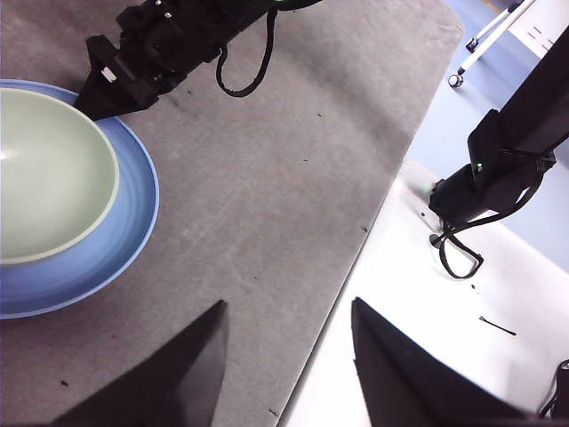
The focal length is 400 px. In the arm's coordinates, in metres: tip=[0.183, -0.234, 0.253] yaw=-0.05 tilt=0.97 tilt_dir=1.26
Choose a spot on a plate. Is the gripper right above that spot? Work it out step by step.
Plate: at (46, 285)
Spot straight below the gripper: (182, 408)
Gap right in the picture ~ -0.110 m
Gap up in the picture ~ 0.072 m
Picture right, in the arm's axes = (cos(yaw), sin(yaw)) = (cos(-0.05), sin(-0.05)) = (0.999, -0.050)
Picture up, in the arm's axes = (-sin(yaw), cos(yaw)) = (0.050, 0.999)
Move = gap right * picture right + gap up * picture up = -0.110 * (0.999, -0.050) + 0.072 * (0.050, 0.999) = (-0.106, 0.077) m
Goal = tip + move = (0.183, -0.234) + (-0.106, 0.077) = (0.077, -0.157) m
Length of the move = sqrt((-0.106)**2 + 0.077**2) = 0.131 m
Lined up (within 0.02 m)? 0.131 >= 0.02, so no
